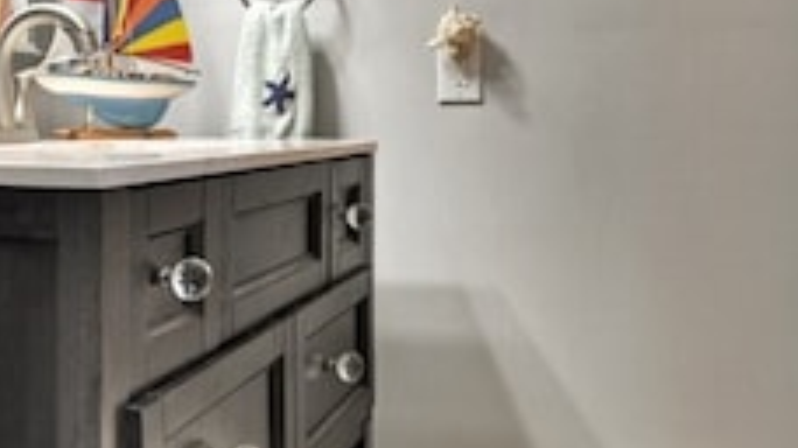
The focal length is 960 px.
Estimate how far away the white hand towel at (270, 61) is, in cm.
177.5
